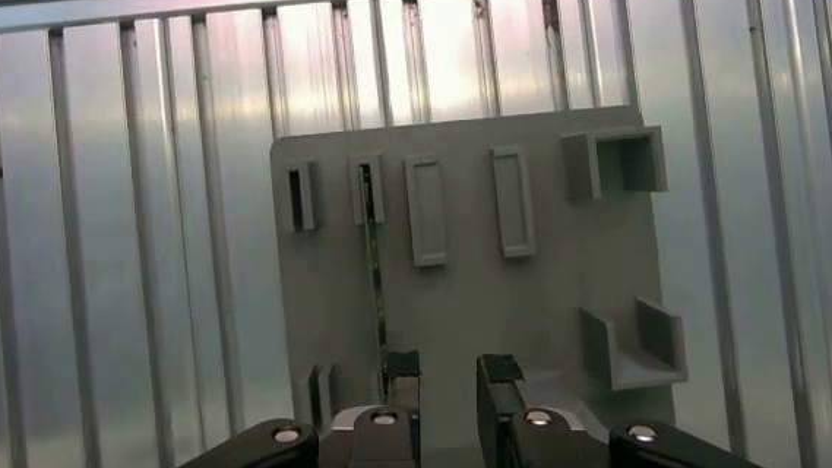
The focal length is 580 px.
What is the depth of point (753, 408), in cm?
32.4
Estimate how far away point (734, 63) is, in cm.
33.2
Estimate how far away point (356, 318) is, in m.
0.313
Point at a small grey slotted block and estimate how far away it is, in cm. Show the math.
Position in the image: (651, 363)
Edge pixels: (584, 349), (683, 337)
Size in the image = sqrt((683 - 584)^2 + (349 - 337)^2) = 100 px
Actual size: about 5.0 cm
Depth = focal length * actual size / size in the image = 580 * 5.0 / 100 = 29.0 cm
